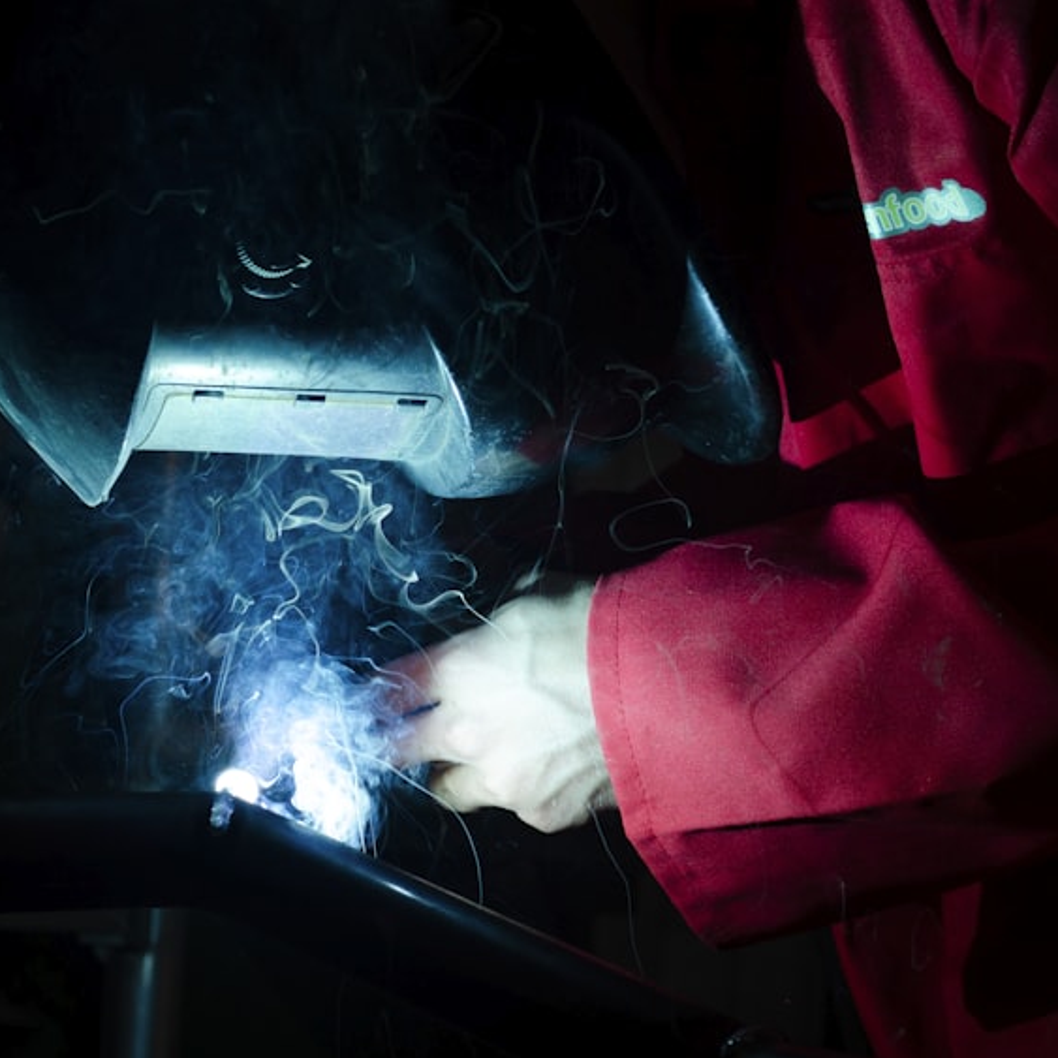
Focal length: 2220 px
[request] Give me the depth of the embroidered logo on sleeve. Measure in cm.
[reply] Approx. 109.8 cm
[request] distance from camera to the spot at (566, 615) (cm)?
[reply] Approx. 112.0 cm
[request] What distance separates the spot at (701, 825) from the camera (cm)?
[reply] Approx. 107.1 cm
